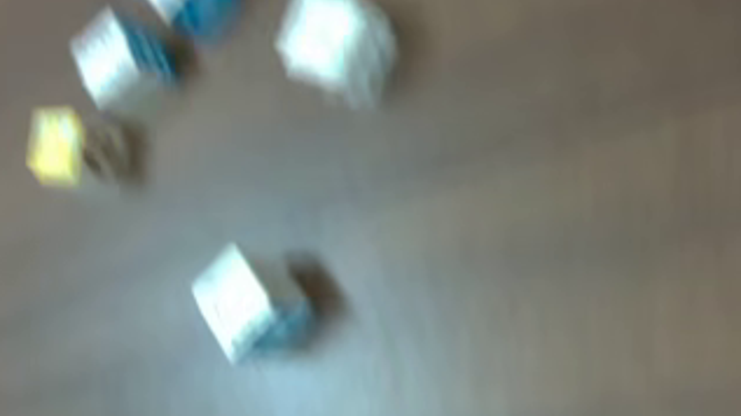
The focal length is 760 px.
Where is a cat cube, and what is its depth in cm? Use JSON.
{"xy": [337, 43], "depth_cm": 28.9}
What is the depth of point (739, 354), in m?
0.23
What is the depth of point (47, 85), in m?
0.42
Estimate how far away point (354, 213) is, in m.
0.31
